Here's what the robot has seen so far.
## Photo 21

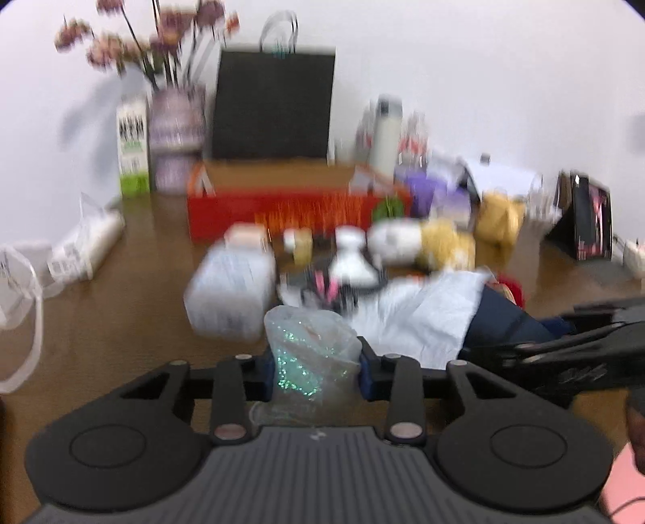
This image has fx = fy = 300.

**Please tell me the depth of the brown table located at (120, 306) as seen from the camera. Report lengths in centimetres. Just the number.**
25.2

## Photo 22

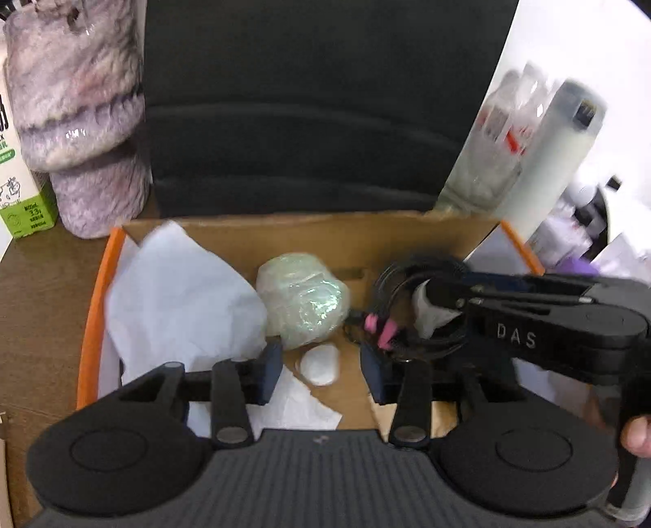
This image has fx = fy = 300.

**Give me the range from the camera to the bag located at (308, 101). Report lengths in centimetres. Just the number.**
19.2

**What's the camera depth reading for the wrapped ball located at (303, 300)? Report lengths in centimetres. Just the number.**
18.4

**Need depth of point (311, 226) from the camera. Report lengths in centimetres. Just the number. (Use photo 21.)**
41.1

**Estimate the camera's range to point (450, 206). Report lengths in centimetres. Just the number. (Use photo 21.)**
50.5

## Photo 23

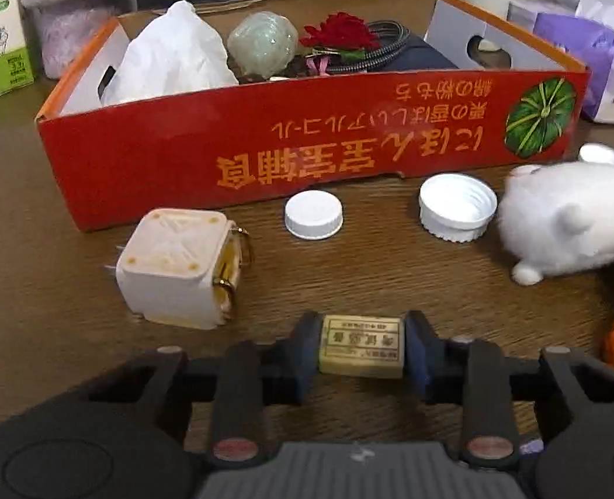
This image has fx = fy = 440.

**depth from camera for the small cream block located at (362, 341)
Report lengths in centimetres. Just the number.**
15.5

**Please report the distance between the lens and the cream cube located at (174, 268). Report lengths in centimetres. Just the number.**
16.2

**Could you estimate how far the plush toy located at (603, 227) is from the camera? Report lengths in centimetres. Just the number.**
15.9

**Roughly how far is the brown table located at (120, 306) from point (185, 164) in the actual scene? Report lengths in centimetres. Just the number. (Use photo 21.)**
43.3

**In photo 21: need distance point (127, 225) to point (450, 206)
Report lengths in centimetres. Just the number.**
56.2

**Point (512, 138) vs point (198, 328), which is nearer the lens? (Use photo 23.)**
point (198, 328)

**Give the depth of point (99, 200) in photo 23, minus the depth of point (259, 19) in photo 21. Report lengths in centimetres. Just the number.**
-30.9

